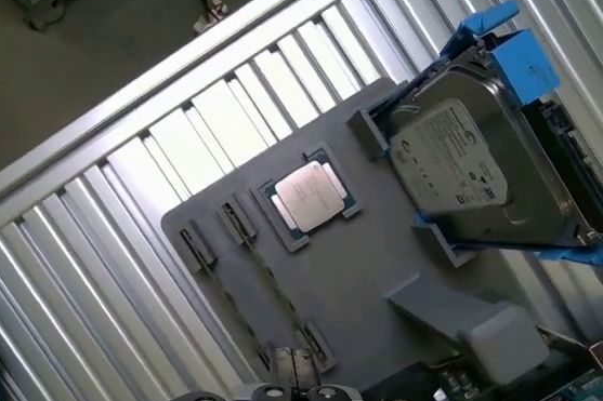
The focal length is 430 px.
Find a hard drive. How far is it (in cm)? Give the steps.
Location: (490, 164)
Opposite edges: (439, 60), (534, 245)
Size in the image = √((534 - 439)² + (245 - 60)²) = 208 px
Real size ≈ 10.4 cm
Depth = focal length × real size / size in the image = 430 × 10.4 / 208 = 21.5 cm
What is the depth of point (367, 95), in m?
0.32
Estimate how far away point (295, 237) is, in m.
0.31
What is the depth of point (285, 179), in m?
0.31
